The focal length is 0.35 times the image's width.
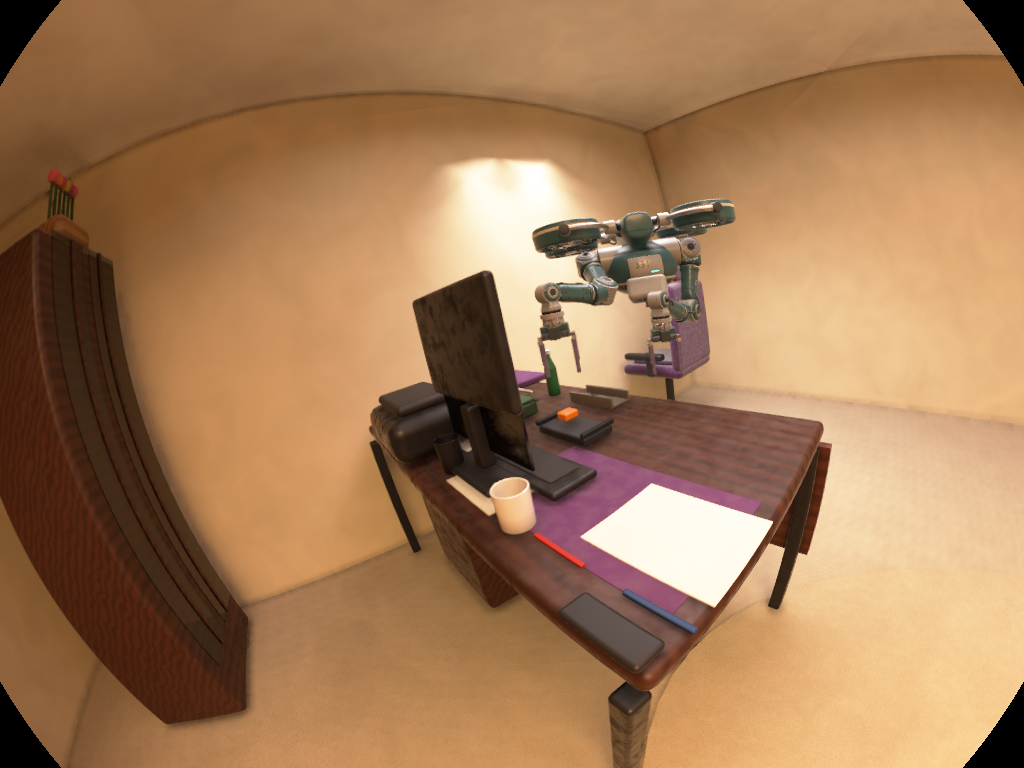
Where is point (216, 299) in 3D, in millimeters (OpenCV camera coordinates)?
(-1436, -411, 1284)

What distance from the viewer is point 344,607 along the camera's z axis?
1.41 m

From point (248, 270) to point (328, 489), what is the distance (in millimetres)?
1205

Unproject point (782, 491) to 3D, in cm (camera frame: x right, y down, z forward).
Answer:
(53.7, 21.4, 54.5)

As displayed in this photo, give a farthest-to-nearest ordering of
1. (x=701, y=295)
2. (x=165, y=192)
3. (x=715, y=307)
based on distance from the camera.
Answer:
(x=715, y=307), (x=701, y=295), (x=165, y=192)

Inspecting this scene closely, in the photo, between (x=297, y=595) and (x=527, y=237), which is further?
(x=527, y=237)

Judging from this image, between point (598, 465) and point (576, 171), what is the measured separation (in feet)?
7.89

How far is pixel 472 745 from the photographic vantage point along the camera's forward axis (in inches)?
27.70

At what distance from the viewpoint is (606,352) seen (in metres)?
2.67

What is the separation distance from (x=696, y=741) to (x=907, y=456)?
2.09 m

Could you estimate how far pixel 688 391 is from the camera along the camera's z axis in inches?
129.85

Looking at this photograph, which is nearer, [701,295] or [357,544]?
[357,544]

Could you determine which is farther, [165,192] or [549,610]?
[165,192]

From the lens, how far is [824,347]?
214.1cm

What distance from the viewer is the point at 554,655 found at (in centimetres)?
103.5

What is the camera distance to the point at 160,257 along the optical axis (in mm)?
1070

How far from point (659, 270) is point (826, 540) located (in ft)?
4.67

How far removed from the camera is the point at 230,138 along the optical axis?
115.3cm

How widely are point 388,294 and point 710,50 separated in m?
2.63

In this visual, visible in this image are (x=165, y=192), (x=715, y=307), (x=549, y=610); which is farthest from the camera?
(x=715, y=307)

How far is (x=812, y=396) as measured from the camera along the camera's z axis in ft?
7.66

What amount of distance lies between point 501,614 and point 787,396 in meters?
2.92

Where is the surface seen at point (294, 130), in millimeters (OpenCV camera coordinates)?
(-1187, -1384, 1344)
